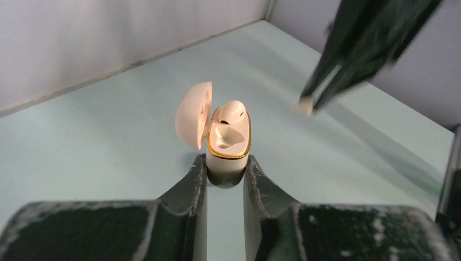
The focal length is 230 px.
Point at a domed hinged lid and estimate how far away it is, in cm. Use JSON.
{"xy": [192, 112], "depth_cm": 11.6}
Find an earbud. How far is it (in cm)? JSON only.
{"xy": [232, 113], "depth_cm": 13.0}
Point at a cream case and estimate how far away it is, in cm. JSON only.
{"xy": [226, 129], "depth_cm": 12.7}
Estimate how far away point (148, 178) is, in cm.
40.0
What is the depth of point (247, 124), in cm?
13.1
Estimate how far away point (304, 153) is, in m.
0.505
